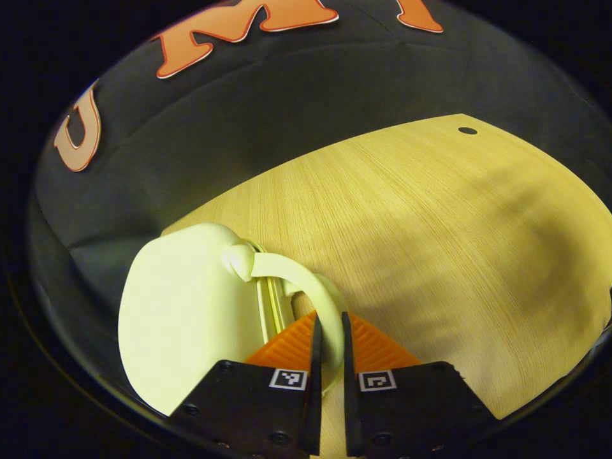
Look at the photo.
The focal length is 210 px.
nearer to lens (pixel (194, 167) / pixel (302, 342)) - Pixel (302, 342).
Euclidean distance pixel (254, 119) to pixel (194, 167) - 20.2 centimetres.
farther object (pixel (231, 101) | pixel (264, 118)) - Pixel (264, 118).
